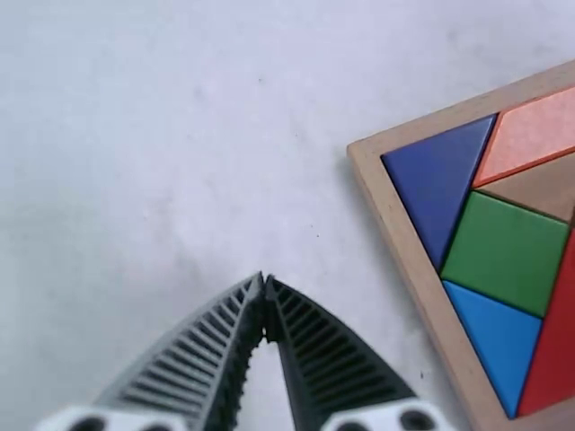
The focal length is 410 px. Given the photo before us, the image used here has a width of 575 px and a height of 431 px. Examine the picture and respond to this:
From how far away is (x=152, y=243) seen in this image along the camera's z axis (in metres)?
0.164

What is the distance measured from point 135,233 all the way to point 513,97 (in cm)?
15.6

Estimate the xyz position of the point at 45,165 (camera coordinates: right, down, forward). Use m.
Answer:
(-0.099, -0.019, 0.174)

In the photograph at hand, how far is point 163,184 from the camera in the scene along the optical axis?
168 mm

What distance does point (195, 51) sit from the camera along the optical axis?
0.585 ft

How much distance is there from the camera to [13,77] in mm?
184

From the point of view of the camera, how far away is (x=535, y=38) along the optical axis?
0.541 ft

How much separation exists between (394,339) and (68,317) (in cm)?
12.5

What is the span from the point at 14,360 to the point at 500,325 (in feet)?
0.594

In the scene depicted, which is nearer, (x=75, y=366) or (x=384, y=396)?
(x=384, y=396)

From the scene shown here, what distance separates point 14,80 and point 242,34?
4.10 inches

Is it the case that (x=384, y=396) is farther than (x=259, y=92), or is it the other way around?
(x=259, y=92)

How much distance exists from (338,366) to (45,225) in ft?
0.446

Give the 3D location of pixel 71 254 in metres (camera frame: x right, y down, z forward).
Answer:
(-0.083, 0.018, 0.166)

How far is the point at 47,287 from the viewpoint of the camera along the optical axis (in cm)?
16.4

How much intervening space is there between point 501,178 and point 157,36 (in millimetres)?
153

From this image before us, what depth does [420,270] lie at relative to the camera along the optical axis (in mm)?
145

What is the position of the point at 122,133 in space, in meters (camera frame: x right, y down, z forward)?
(-0.066, -0.033, 0.174)

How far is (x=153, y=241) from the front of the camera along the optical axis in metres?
0.164

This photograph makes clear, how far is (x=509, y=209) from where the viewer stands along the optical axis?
5.77 inches

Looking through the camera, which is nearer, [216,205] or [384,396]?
[384,396]
